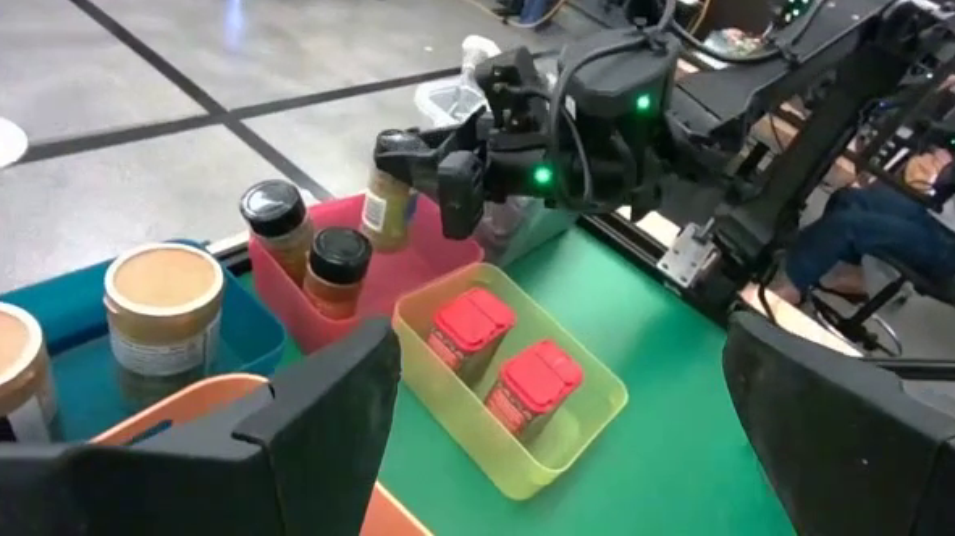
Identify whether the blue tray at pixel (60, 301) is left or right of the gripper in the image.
Left
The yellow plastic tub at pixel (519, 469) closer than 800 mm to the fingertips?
Yes
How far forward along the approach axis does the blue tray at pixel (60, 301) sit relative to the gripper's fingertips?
About 213 mm
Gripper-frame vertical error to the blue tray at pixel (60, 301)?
Down 94 mm
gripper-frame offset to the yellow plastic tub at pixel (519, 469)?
Left 6 mm / down 230 mm / forward 213 mm
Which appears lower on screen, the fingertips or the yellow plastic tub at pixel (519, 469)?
The yellow plastic tub at pixel (519, 469)
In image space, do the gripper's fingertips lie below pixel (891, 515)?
No
